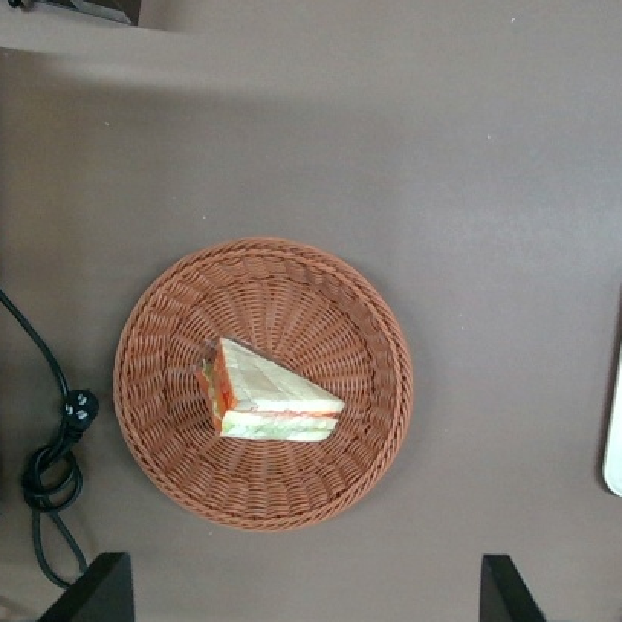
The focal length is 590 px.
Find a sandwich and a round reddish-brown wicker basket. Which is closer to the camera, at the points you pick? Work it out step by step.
Sandwich: at (272, 402), depth ~ 53.1 cm
Round reddish-brown wicker basket: at (262, 511), depth ~ 62.1 cm
Depths: 53.1 < 62.1
Closer to the camera: sandwich
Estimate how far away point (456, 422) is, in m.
0.654
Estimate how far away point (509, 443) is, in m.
0.661
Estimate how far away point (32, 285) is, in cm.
60.8
